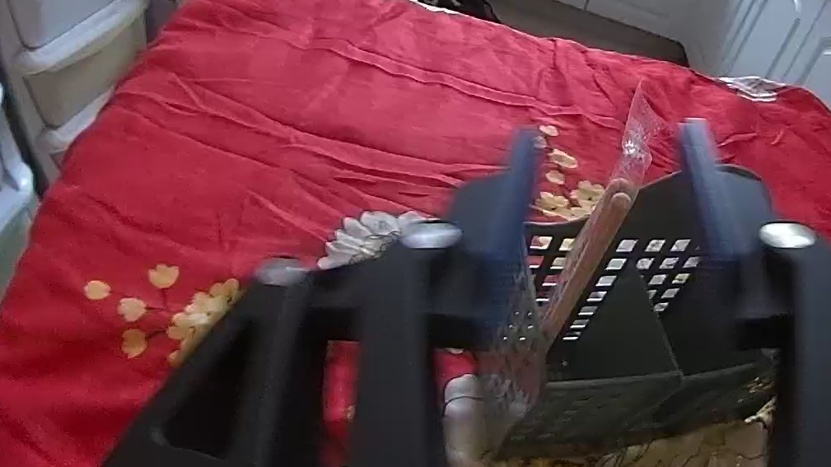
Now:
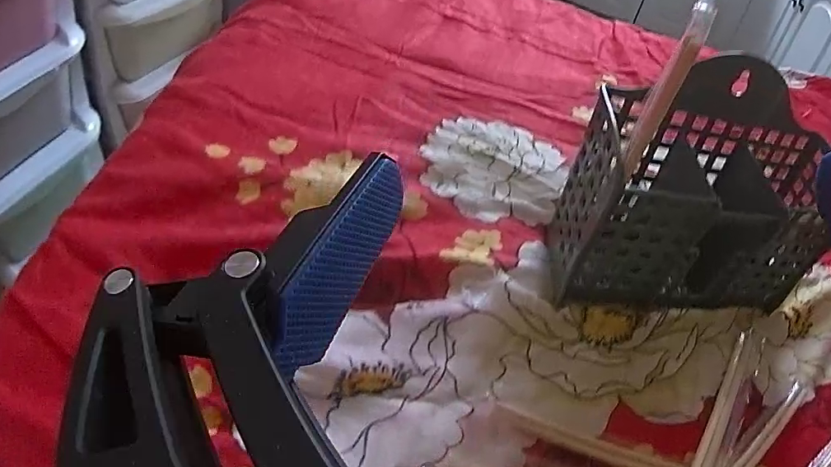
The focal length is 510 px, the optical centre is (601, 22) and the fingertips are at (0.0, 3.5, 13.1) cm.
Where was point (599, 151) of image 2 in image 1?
[518, 322]
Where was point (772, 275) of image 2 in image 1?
[746, 389]
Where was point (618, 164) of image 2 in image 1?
[539, 335]
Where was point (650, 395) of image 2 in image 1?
out of view
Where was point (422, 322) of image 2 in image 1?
out of view
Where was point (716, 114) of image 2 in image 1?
[675, 235]
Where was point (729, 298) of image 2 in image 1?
[698, 419]
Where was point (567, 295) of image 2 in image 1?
[504, 447]
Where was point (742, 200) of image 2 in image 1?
[709, 347]
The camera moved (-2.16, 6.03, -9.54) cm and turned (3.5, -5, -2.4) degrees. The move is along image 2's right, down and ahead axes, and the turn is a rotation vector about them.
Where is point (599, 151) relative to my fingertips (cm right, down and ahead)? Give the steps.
In image 1: (518, 322)
Lens distortion: too large to triangulate
Depth by eye ≈ 26.9 cm
Right of the camera = (x - centre x) · depth / focal length = (599 - 601) · 26.9 / 510 = -0.1 cm
Down from the camera = (y - centre y) · depth / focal length = (151 - 22) · 26.9 / 510 = 6.8 cm
From the fingertips = (right, down, depth) - fingertips = (-0.1, 6.8, 26.9) - (0.0, 3.5, 13.1) = (-0.1, 3.3, 13.8) cm
Between the fingers? no
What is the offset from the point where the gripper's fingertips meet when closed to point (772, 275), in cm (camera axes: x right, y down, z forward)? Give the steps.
In image 1: (746, 389)
Lens distortion: too large to triangulate
Depth by eye ≈ 29.7 cm
Right of the camera ≈ 11.4 cm
Down from the camera ≈ 16.9 cm
From the fingertips = (right, down, depth) - fingertips = (11.4, 16.9, 29.7) - (0.0, 3.5, 13.1) = (11.4, 13.4, 16.6) cm
Between the fingers? no
